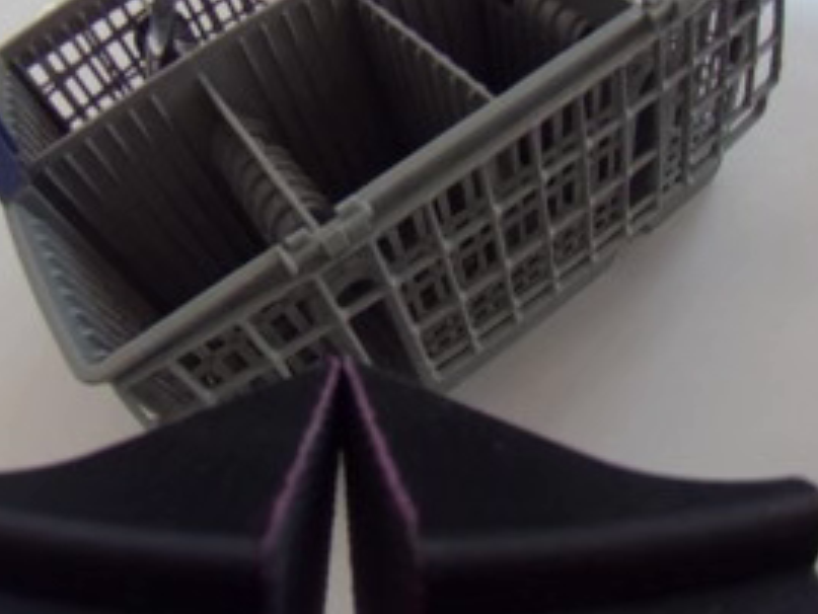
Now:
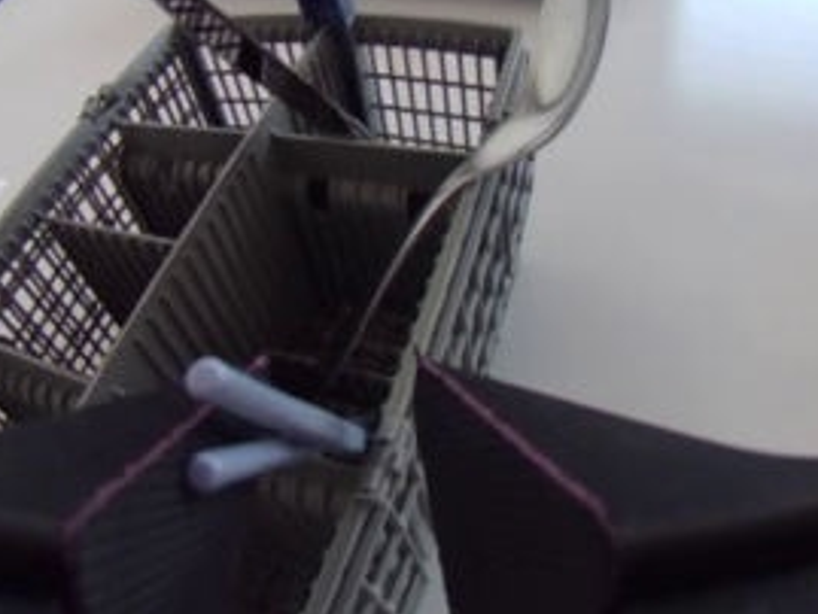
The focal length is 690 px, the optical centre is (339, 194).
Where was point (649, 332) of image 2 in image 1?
hidden
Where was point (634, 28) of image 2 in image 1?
out of view
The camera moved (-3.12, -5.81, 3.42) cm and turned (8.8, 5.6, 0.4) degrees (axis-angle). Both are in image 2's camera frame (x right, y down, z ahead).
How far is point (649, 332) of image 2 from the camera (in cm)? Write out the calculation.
In image 1: hidden, so can't triangulate
Estimated depth ~ 26.4 cm
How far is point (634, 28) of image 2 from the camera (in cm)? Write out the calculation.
In image 1: out of view, so can't triangulate
Estimated depth ~ 41.3 cm
